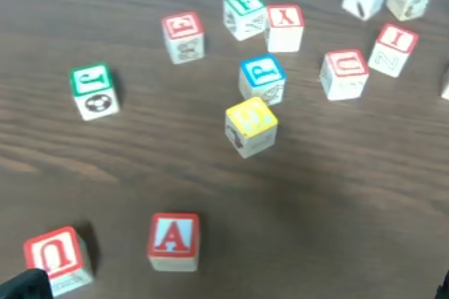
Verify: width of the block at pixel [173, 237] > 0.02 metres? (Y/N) Y
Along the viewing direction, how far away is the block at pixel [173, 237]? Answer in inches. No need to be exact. 11 inches
